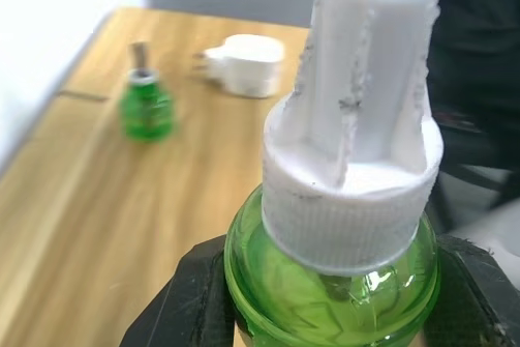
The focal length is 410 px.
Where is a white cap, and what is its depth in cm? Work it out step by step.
Location: (355, 145)
Endpoints: (267, 121), (432, 121)
Span in the image = 432 − 267 = 165 px
Real span ≈ 2.4 cm
Distance = focal length × real span ÷ span in the image = 410 × 2.4 ÷ 165 = 6.0 cm
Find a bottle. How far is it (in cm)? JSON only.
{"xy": [334, 277], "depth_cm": 6.6}
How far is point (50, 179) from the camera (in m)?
0.30
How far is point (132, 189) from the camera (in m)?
0.30
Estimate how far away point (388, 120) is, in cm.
5.6
